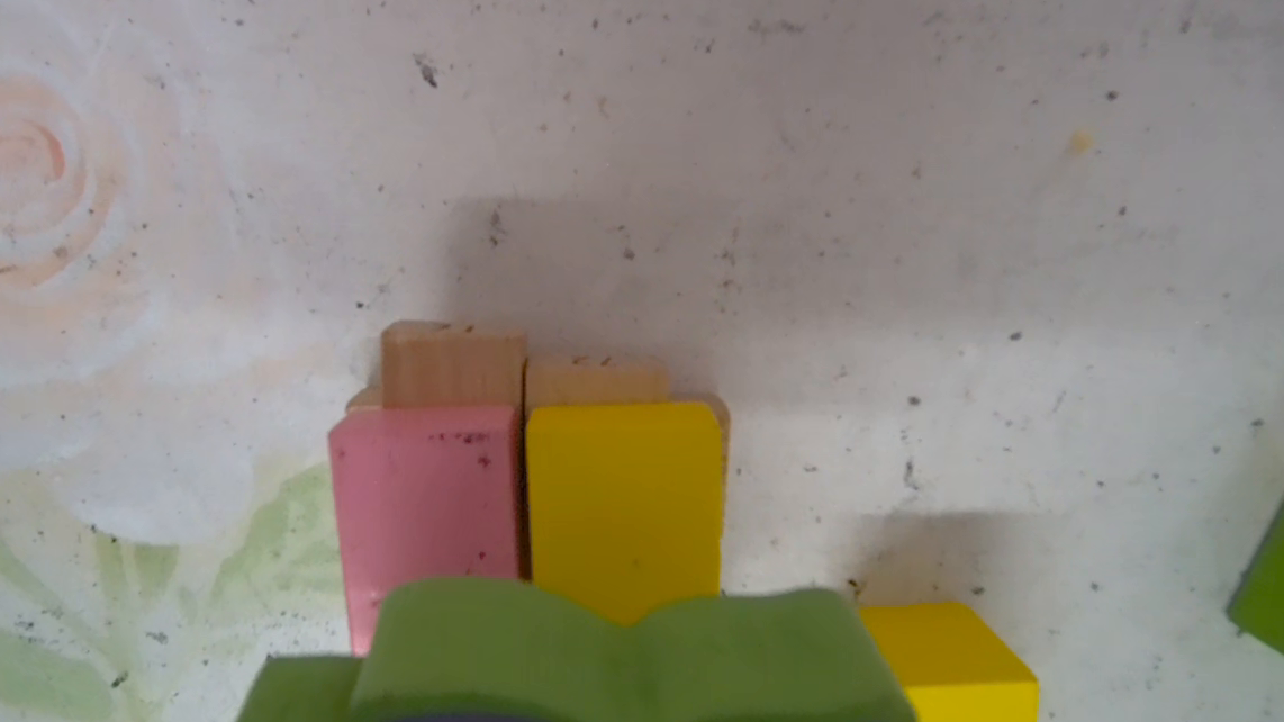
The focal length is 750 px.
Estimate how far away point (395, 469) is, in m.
0.118
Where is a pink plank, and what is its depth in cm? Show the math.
Pixel: (423, 466)
Opposite edges: (339, 533), (518, 518)
Size in the image = sqrt((518 - 339)^2 + (533 - 518)^2) = 180 px
Real size ≈ 2.9 cm
Depth = focal length * real size / size in the image = 750 * 2.9 / 180 = 12.1 cm
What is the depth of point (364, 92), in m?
0.148
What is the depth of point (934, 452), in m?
0.160
